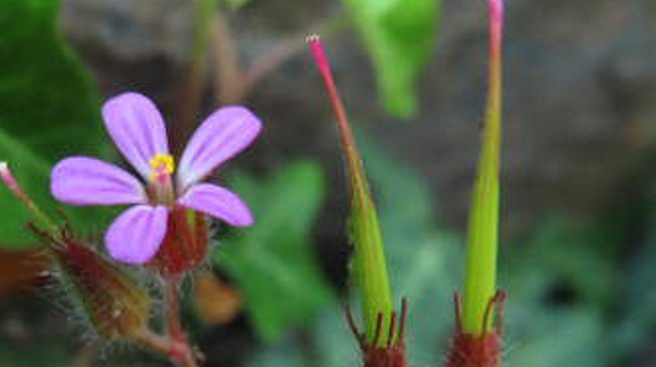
Question: The pink flower at (157, 174) is how far from the camera, in m? Format: JSON
Answer: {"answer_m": 0.081}

Question: Q: distance between the spot at (629, 318) and the pink flower at (157, 174), in m? Format: JSON
Answer: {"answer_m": 0.098}

Question: Who is nearer to the camera, the spot at (388, 129) or the small green leaflet at (396, 2)? Format: JSON
Answer: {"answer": "small green leaflet at (396, 2)"}

Question: In this picture, how far from the camera is the spot at (131, 239), in m? Format: JSON
Answer: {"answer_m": 0.075}

